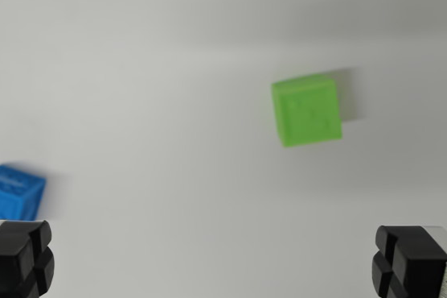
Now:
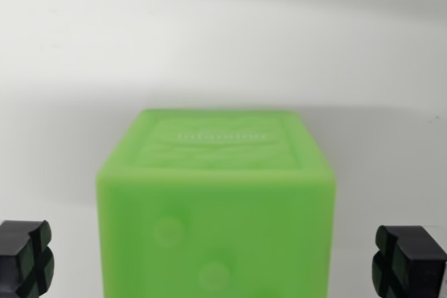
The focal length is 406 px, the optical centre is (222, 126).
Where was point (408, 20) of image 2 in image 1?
[352, 35]
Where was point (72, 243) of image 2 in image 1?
[251, 134]
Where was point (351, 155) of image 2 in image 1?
[344, 83]
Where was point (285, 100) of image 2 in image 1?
[317, 69]
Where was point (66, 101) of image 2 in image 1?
[245, 83]
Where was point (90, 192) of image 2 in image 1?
[255, 114]
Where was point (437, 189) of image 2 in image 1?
[378, 90]
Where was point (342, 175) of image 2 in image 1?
[343, 91]
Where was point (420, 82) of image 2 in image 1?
[362, 54]
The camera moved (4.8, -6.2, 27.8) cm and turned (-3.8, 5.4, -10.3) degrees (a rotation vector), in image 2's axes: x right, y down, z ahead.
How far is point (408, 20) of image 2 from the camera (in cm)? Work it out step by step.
In image 1: (352, 35)
Lens distortion: small
With the camera's turn undone = (352, 35) rotated by (3.8, -5.4, 10.3) degrees = (329, 30)
Disparity in x = 329 - 408 = -79 px
Pixels from centre = 329 - 222 = 107 px
Depth = (focal length · move right - pixels from centre · move ahead) / disparity = (406 · 4.8 - 107 · 27.8) / (-79) = (1948.8 - 2974.6) / (-79) = -1025.8 / (-79) = 13.0 cm
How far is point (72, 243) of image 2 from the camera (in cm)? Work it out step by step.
In image 1: (251, 134)
Lens distortion: small
With the camera's turn undone = (251, 134) rotated by (3.8, -5.4, 10.3) degrees = (213, 109)
Disparity in x = 213 - 72 = 141 px
Pixels from centre = 213 - 222 = -9 px
Depth = (focal length · move right - pixels from centre · move ahead) / disparity = (406 · 4.8 - (-9) · 27.8) / 141 = (1948.8 - (-250.2)) / 141 = 2199 / 141 = 15.6 cm
